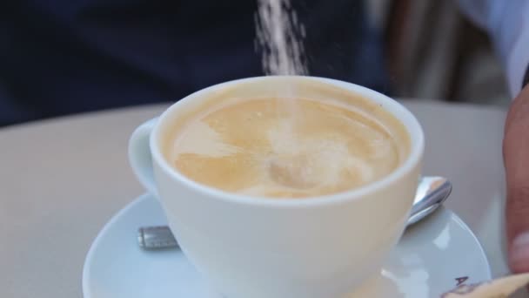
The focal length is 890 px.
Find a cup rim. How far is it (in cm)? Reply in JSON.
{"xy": [305, 201], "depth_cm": 29.2}
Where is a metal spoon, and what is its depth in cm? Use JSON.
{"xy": [419, 210], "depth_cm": 37.1}
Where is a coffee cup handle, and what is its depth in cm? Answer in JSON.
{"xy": [143, 155], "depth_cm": 35.5}
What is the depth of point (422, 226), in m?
0.368
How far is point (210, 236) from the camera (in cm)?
30.8
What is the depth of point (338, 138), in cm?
35.7
